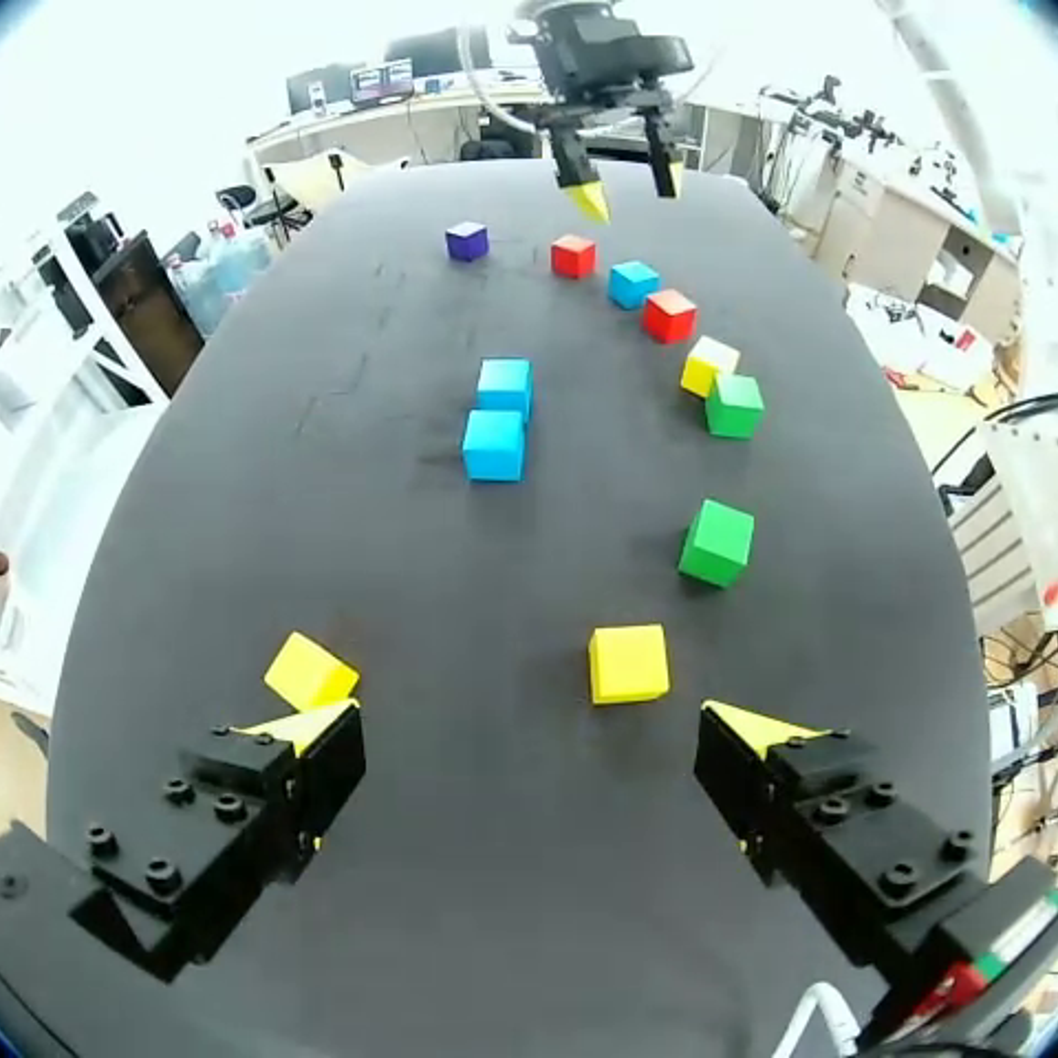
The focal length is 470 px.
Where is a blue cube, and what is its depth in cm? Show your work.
Position in the image: (494, 439)
Endpoints: (493, 411), (493, 479)
Size in the image = 479 − 411 = 68 px
Real size ≈ 3.9 cm
Depth = focal length × real size / size in the image = 470 × 3.9 / 68 = 27.0 cm
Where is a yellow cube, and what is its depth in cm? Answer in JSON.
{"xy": [627, 655], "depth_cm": 19.3}
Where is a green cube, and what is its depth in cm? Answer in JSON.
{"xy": [719, 534], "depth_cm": 21.9}
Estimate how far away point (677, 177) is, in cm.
29.6
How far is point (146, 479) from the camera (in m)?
0.291
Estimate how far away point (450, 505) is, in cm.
26.6
